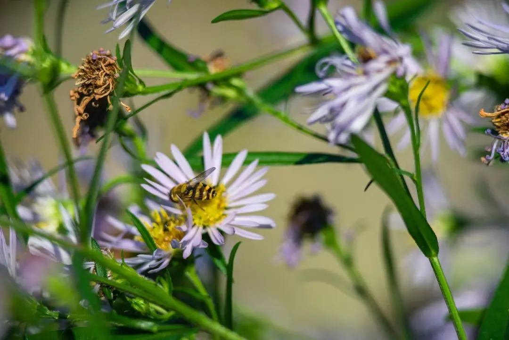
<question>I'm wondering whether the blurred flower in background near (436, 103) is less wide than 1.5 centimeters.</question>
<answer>no</answer>
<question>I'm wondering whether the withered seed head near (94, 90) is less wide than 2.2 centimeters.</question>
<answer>yes</answer>
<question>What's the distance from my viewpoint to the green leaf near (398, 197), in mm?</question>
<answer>141 millimeters</answer>
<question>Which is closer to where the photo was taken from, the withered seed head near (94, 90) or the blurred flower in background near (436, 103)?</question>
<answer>the withered seed head</answer>
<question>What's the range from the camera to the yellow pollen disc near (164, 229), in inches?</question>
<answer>6.5 inches</answer>
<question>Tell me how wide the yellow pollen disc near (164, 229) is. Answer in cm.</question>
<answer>1.0 centimeters</answer>
